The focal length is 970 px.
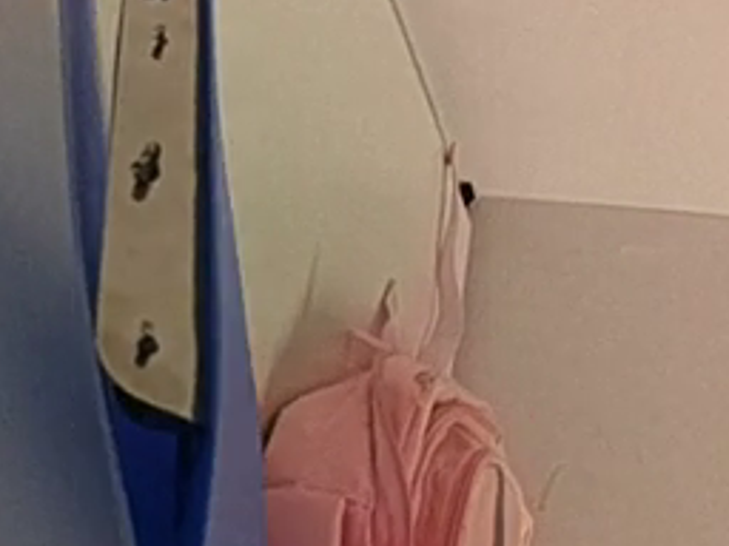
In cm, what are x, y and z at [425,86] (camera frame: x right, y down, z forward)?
(5.2, -15.2, 78.9)

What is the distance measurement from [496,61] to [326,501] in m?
0.510

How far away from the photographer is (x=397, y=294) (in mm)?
710

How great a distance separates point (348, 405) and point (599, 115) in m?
0.501

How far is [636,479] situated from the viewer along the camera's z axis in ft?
3.010

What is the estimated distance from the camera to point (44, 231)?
0.287 meters

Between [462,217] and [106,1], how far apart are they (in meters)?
0.671

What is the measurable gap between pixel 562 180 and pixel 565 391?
0.214m

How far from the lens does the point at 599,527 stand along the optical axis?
909mm

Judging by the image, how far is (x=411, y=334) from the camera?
76.5cm

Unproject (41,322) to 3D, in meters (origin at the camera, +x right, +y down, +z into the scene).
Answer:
(-0.099, 0.015, 0.285)

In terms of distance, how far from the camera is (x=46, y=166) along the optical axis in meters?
0.286

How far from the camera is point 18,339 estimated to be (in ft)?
0.898

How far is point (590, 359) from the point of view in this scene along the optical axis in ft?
3.201

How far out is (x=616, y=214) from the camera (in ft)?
3.370

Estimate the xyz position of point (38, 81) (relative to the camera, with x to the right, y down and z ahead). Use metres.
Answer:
(-0.097, -0.060, 0.279)

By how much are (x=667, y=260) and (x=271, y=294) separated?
63.7 centimetres

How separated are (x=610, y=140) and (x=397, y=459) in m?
0.543
